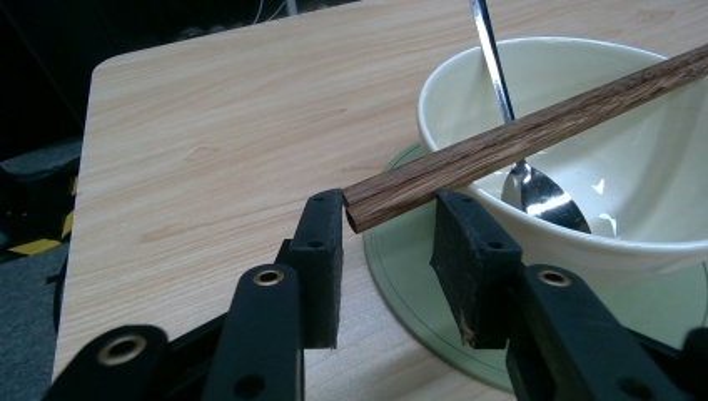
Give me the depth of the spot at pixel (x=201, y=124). 25.9 cm.
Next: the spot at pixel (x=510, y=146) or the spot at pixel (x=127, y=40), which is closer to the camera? The spot at pixel (x=510, y=146).
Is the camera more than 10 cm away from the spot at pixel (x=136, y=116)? Yes.
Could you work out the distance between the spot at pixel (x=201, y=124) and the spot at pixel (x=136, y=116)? 5.6 cm.
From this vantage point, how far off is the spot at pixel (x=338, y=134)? 24.4 cm.
